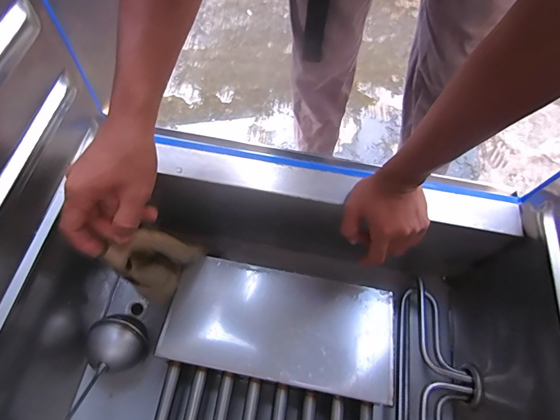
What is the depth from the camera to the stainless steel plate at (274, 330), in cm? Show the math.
Edges: (170, 304), (392, 351)
Real size across the view ≈ 34.8 cm
Apparent size = √((392 - 170)² + (351 - 304)²) = 227 px
Focal length ≈ 360 px
Distance from the camera = focal length · real size / apparent size = 360 · 34.8 / 227 = 55.2 cm
